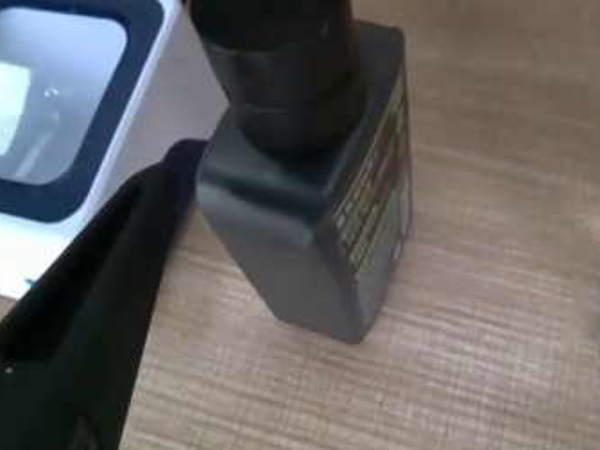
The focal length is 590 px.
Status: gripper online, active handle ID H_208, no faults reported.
Give me the depth of the black bottle at [305, 190]. Answer in centimeters. Number only.
12.8
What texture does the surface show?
Fine woven-looking streaks
The spot at [11, 110] is how far from the camera? Answer in centimeters. Number only.
21.4
quick q: pixel [574, 63] under 60 cm from the cam? Reply YES or NO.
YES
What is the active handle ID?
The active handle ID is H_208.
distance camera pixel [289, 22]
Answer in centimeters. Number only.
10.6
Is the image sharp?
No, it looks rather soft and blurry.
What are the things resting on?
A brownish tabletop-like surface
